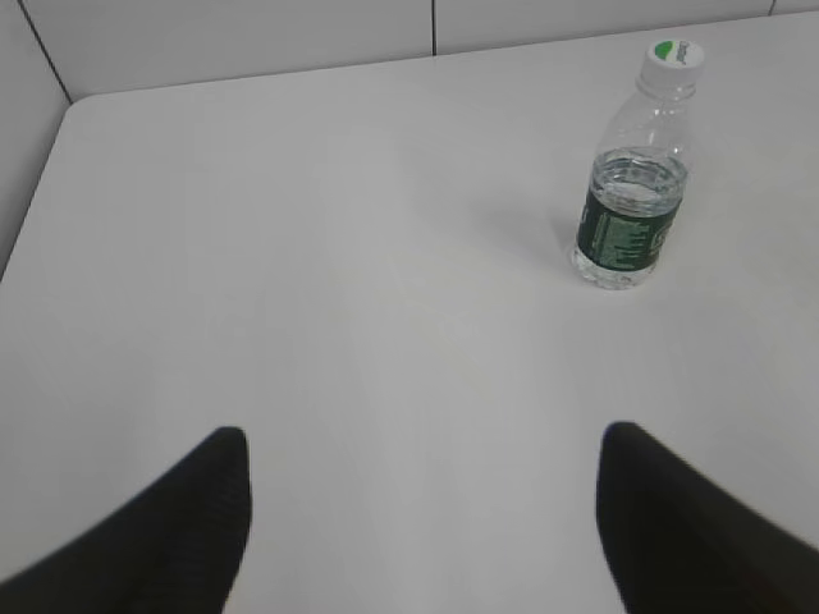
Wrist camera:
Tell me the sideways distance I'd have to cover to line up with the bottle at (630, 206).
135 mm right.
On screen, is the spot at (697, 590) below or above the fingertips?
Below.
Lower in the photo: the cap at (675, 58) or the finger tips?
The finger tips.
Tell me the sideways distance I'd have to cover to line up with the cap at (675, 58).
145 mm right.
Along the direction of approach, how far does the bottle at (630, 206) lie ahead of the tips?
293 mm.
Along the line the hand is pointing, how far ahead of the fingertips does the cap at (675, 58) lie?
282 mm.
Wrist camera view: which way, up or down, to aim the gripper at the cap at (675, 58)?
Up.
